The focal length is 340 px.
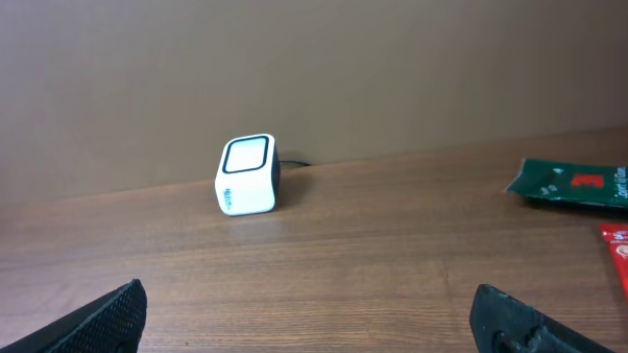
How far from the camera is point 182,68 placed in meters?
0.580

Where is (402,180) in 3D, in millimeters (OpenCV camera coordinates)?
(136, 6, 526)

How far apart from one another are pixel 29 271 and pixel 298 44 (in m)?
0.535

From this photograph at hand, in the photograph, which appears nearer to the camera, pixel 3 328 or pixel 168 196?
pixel 3 328

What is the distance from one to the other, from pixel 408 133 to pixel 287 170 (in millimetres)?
229

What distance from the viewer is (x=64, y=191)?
72.5cm

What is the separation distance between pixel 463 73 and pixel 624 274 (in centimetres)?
35.0

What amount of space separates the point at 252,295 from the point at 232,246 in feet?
0.340

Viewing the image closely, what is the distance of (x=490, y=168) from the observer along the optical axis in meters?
0.508

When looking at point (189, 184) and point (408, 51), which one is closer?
point (408, 51)

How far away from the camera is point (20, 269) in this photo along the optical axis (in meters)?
0.496

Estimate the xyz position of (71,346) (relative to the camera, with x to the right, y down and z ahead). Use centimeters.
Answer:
(-4.8, 3.3, 6.5)

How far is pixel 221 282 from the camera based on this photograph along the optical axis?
0.392 meters

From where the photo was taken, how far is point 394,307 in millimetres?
316

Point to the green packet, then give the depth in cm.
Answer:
(582,185), 40.5 cm

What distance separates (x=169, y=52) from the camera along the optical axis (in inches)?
22.44

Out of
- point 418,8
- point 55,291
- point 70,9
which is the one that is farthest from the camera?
point 70,9

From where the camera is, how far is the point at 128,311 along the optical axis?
0.085 m
